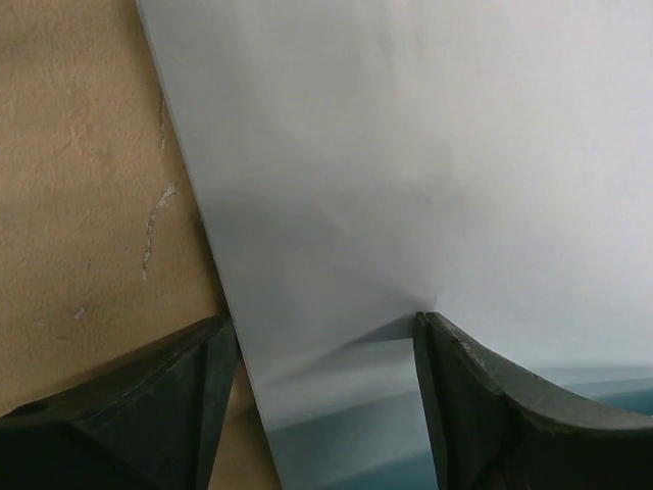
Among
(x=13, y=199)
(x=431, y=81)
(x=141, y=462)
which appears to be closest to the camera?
(x=141, y=462)

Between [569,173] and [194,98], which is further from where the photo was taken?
[569,173]

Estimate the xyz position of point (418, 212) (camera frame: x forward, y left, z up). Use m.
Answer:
(0.145, -0.031, 0.011)

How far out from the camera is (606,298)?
166 mm

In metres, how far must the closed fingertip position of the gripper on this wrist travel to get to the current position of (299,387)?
0.029

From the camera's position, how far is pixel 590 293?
165 mm

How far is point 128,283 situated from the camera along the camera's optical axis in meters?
0.133

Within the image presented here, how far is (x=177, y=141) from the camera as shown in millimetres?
134

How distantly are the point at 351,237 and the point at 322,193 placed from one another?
0.057 ft

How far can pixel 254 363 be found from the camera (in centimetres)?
15.7

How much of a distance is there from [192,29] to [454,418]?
125mm

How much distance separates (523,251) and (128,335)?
0.136 m

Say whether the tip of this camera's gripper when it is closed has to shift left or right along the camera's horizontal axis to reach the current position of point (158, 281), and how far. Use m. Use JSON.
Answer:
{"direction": "left", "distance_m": 0.052}

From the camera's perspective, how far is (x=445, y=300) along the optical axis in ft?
0.510

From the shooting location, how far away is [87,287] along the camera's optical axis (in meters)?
0.127

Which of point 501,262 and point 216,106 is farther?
point 501,262

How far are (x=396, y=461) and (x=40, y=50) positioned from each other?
0.579ft

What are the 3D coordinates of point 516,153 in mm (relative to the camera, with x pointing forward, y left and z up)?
(147, -65, 31)

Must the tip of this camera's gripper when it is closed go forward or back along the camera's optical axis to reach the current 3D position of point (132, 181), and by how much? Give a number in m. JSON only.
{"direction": "back", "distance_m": 0.019}

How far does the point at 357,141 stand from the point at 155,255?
0.071m

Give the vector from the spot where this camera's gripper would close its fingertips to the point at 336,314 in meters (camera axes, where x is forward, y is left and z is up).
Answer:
(0.003, -0.003, 0.002)

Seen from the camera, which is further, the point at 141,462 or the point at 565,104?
the point at 565,104

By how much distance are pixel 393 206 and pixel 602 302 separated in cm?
9.7

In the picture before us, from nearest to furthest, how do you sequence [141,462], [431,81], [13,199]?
[141,462]
[13,199]
[431,81]

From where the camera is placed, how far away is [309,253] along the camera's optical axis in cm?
14.4

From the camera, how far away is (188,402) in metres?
0.105

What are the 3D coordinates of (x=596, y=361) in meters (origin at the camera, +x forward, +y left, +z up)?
(0.174, -0.112, -0.048)
